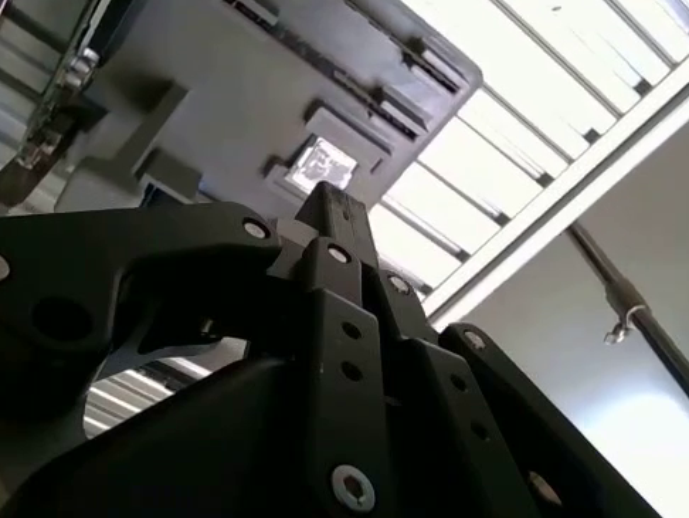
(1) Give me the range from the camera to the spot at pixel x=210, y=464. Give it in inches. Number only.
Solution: 2.6
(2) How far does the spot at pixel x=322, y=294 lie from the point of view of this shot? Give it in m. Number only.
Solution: 0.098
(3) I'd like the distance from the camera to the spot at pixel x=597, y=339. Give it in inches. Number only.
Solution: 61.6
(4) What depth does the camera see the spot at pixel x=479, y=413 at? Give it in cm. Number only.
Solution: 8.8
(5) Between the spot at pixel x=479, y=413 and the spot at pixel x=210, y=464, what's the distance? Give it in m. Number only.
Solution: 0.043
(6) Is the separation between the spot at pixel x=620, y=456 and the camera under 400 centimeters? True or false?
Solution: true
